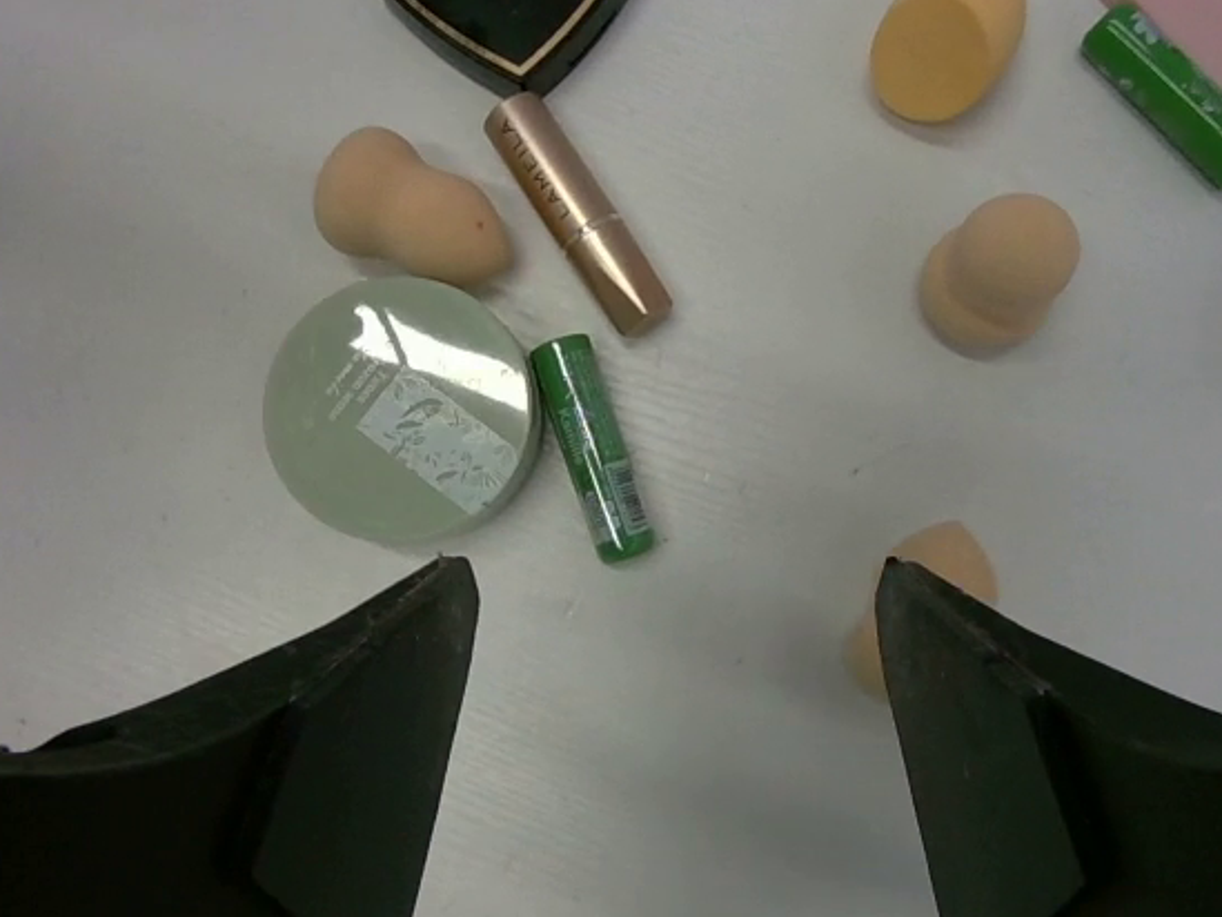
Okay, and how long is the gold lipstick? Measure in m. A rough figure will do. around 0.08 meters
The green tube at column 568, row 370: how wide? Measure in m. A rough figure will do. around 0.02 meters
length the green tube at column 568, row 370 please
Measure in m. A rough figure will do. around 0.07 meters
